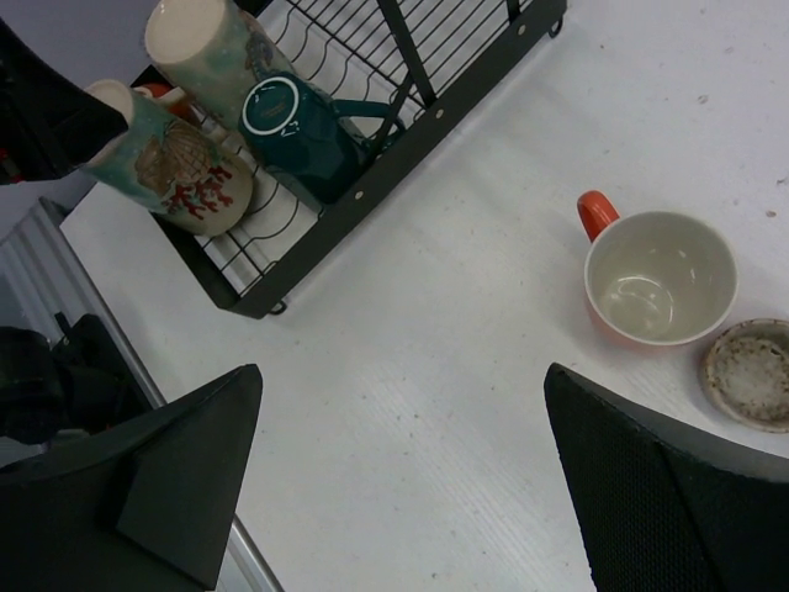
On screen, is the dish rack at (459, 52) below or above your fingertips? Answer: above
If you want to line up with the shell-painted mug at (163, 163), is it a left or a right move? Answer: left
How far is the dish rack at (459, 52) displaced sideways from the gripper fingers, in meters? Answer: right by 0.054 meters
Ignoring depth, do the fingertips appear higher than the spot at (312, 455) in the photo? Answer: yep
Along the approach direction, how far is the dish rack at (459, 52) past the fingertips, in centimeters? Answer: 40.1 centimeters
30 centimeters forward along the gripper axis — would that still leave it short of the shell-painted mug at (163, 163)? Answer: nope
